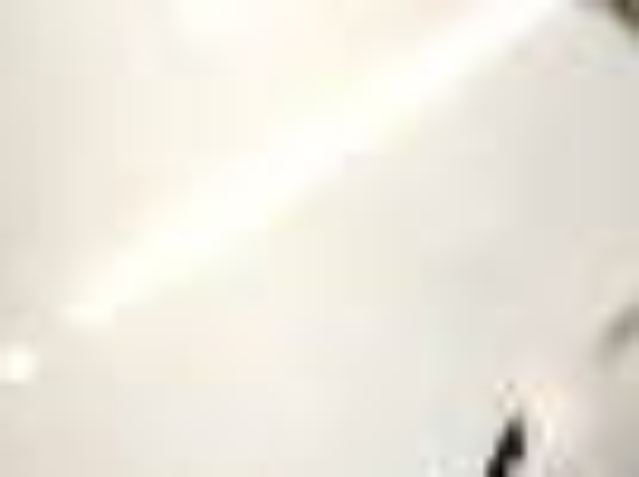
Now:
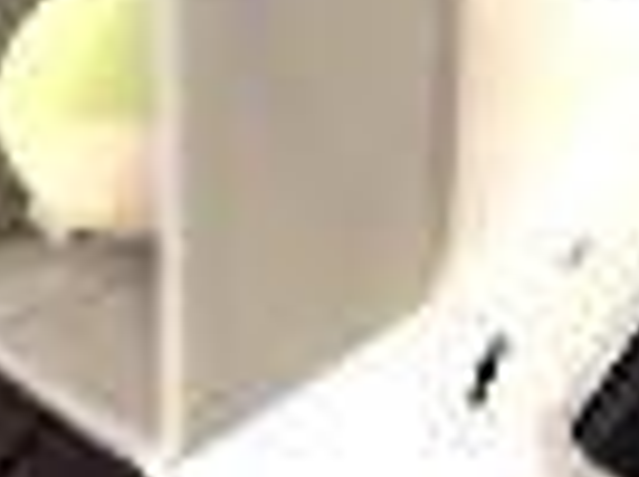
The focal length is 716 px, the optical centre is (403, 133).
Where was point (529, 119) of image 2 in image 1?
out of view
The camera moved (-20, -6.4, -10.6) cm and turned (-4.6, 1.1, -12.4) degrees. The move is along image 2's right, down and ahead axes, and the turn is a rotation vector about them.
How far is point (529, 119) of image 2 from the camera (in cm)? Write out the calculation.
Match in image 1: out of view, so can't triangulate
Depth ~ 29.4 cm
